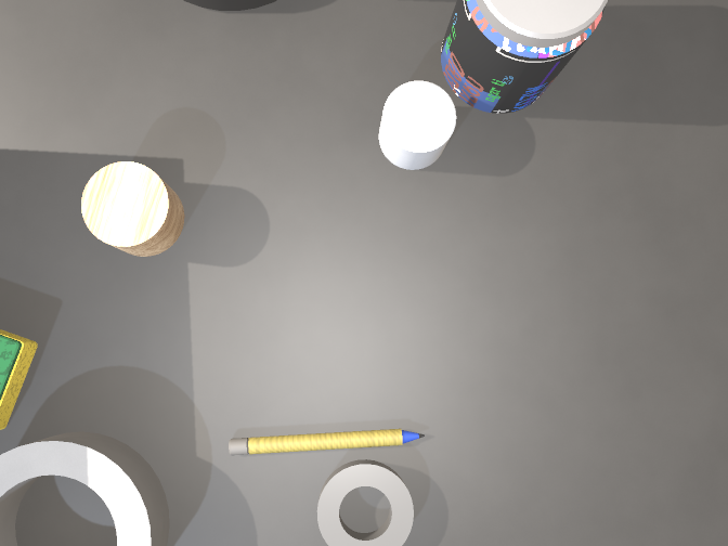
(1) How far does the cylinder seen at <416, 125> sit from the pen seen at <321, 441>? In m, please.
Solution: 0.201
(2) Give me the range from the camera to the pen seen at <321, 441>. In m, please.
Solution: 0.477
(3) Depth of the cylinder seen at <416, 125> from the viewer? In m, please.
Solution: 0.462
